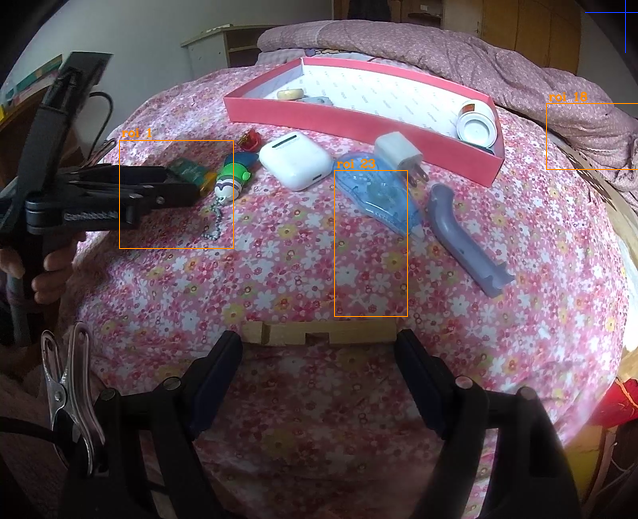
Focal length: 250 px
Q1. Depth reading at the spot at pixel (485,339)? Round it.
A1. Estimated at 4 in.

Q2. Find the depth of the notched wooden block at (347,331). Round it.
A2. It's roughly 4 in from the lens.

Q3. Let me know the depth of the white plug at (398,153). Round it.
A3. I'd say 6 in.

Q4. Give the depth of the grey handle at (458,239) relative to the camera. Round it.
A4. Estimated at 5 in.

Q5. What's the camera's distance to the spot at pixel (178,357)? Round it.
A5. I'd say 5 in.

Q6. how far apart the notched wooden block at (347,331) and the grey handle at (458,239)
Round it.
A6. approx 3 in

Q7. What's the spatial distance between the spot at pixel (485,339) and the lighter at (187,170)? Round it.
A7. 10 in

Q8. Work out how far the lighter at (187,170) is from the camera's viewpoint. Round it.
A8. 7 in from the camera.

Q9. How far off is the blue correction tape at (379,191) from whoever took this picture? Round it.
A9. 6 in or so.

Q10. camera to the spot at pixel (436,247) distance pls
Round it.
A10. Roughly 6 in.

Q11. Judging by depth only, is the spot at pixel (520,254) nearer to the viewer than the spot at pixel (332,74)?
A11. Yes

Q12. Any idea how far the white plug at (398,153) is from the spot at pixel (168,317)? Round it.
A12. About 7 in.

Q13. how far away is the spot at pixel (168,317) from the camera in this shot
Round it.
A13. Somewhere near 5 in.

